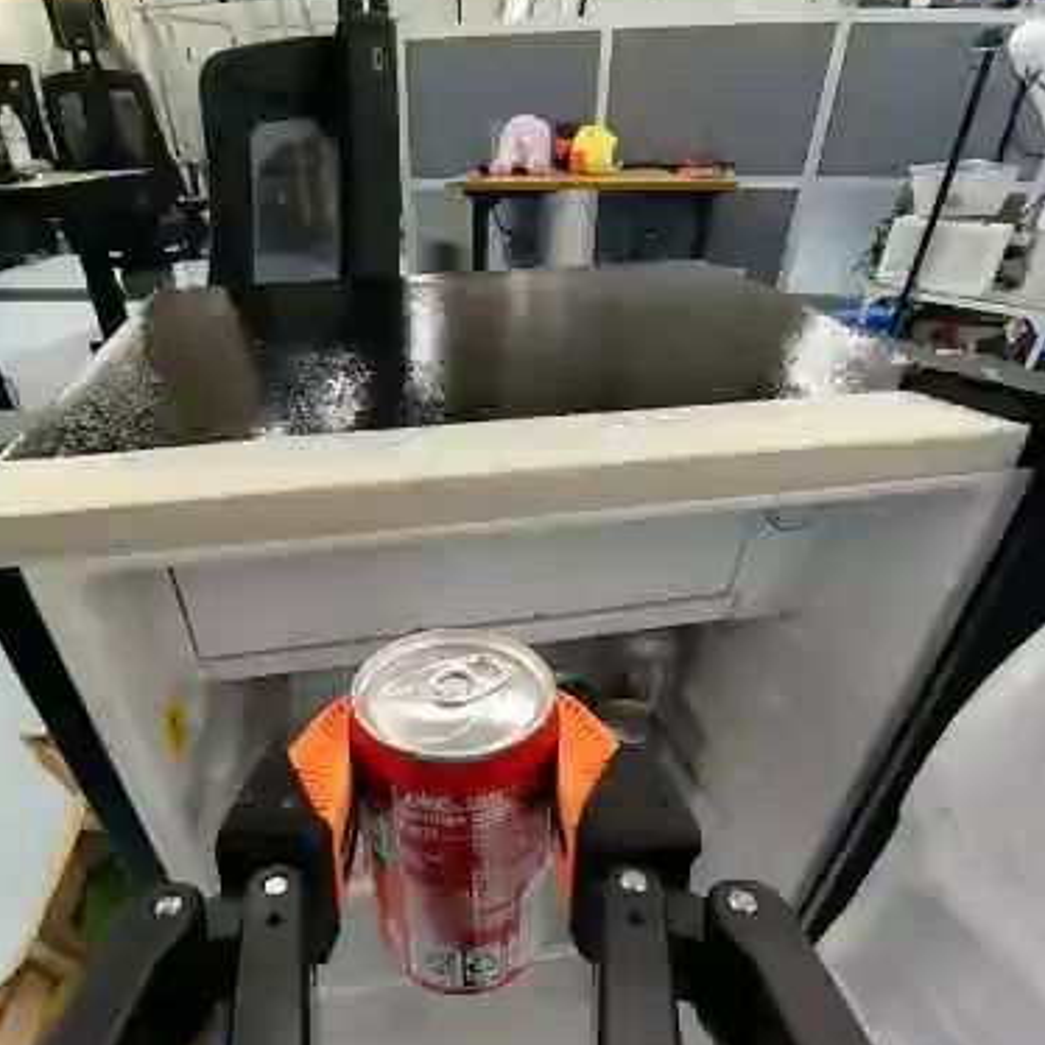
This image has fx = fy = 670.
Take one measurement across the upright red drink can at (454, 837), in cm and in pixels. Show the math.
Real size: about 11.1 cm
Edge pixels: (454, 632), (454, 990)
Size in pixels = 990 - 632 = 358 px
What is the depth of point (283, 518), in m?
0.250
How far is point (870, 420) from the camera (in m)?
0.286
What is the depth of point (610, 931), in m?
0.118
